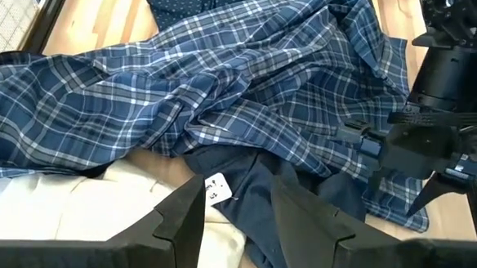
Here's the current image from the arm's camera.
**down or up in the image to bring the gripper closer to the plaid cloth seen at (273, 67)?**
up

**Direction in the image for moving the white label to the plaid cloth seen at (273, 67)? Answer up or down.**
up

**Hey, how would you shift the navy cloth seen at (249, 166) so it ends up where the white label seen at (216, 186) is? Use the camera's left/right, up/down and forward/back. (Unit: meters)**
left by 0.04 meters; down by 0.03 meters; forward by 0.00 meters

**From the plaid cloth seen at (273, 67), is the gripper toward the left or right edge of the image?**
left

